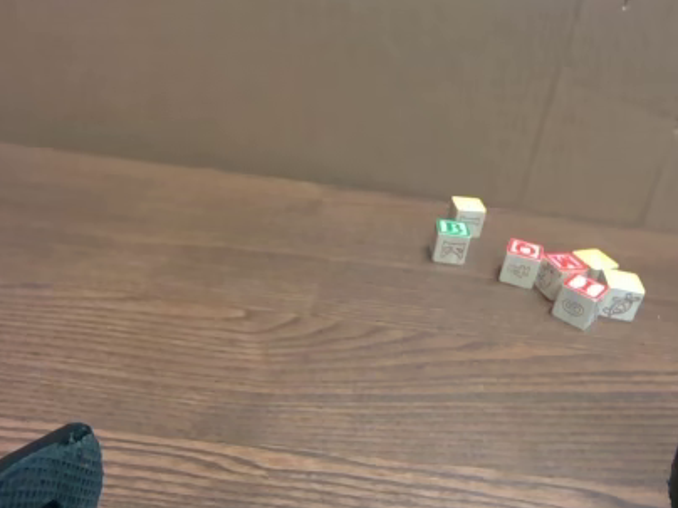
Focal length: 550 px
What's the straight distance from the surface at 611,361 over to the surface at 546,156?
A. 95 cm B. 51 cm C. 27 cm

C

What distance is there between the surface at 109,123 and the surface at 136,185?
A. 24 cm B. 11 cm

B

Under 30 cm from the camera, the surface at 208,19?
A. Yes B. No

B

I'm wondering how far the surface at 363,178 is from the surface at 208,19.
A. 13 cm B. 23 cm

B

